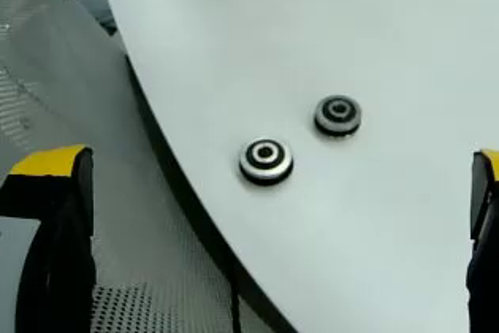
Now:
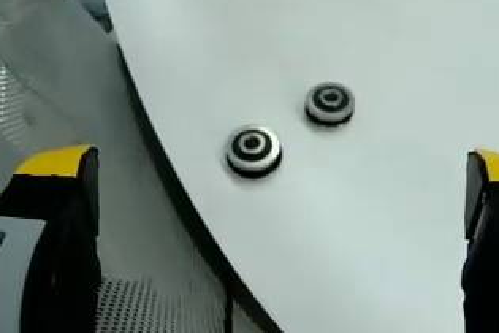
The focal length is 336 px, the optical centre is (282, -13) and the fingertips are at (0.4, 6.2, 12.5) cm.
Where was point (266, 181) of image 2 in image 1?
[278, 189]
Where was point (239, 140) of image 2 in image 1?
[253, 149]
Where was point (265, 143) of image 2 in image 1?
[277, 152]
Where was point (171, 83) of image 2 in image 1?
[181, 93]
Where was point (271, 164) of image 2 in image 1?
[283, 172]
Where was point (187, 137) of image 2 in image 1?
[199, 145]
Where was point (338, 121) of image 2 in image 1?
[346, 131]
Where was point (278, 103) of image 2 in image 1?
[287, 115]
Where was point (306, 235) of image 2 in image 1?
[318, 241]
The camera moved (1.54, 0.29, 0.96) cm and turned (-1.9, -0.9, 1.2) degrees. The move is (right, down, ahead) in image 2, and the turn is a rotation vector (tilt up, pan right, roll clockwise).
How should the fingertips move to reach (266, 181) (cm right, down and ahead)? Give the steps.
In image 1: (278, 189)
Lens distortion: too large to triangulate
Estimated depth ~ 22.2 cm
Right of the camera ~ -1.2 cm
Down from the camera ~ 14.6 cm
Offset = (right, down, depth) - fingertips = (-1.2, 14.6, 22.2) - (0.4, 6.2, 12.5) = (-1.6, 8.4, 9.7) cm
If I closed now, would that point be between the fingertips? no
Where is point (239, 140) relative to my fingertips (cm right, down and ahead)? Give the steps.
In image 1: (253, 149)
Lens distortion: noticeable, but triangulation still works here
With the camera's turn undone = (253, 149) rotated by (1.9, 0.9, -1.2) degrees = (262, 136)
Shift in x = 262 - 239 = 23 px
Pixels from centre = 262 - 282 = -20 px
Depth = (focal length * move right - pixels from centre * move ahead) / shift = (336 * 1.54 - (-20) * 0.96) / 23 = (517.44 - (-19.2)) / 23 = 536.64 / 23 = 23.3 cm
Right of the camera ~ -3.2 cm
Down from the camera ~ 11.5 cm
Offset = (right, down, depth) - fingertips = (-3.2, 11.5, 23.3) - (0.4, 6.2, 12.5) = (-3.6, 5.3, 10.8) cm
If I closed now, would that point be between the fingertips? no
